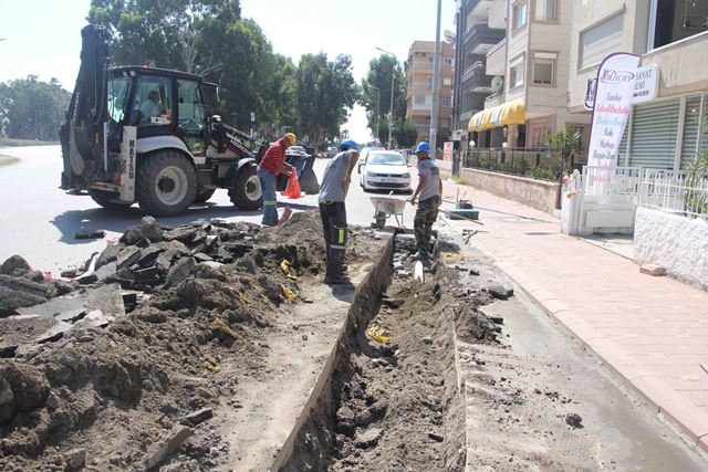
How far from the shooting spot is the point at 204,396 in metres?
3.99

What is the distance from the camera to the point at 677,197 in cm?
935

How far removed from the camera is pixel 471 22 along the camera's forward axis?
53500 mm

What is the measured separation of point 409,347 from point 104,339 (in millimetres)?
3005

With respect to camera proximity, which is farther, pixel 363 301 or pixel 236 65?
pixel 236 65

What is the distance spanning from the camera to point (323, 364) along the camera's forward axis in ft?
15.7

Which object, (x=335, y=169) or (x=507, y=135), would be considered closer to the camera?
(x=335, y=169)

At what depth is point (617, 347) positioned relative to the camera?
18.5 ft

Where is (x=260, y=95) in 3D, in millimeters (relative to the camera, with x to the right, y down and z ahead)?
(-7422, -11155, 49219)

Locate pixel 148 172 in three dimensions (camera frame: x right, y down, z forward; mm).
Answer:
(-4159, -1278, 12562)

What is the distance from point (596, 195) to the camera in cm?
1273

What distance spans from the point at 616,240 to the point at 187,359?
9919mm

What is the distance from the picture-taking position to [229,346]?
16.5ft

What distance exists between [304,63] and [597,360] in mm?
76853

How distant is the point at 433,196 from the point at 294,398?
682 centimetres

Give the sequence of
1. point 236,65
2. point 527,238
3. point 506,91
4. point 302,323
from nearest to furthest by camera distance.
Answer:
point 302,323 → point 527,238 → point 506,91 → point 236,65

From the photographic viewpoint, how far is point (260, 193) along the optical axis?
1533 centimetres

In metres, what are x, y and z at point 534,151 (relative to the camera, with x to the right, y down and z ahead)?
(5.81, -2.70, 19.91)

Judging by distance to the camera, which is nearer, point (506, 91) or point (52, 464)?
point (52, 464)

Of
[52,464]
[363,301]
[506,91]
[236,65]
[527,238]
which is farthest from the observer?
[236,65]

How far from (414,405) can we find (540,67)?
29.1 metres

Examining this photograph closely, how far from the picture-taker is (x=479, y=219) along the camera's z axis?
1586 cm

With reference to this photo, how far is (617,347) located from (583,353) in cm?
30
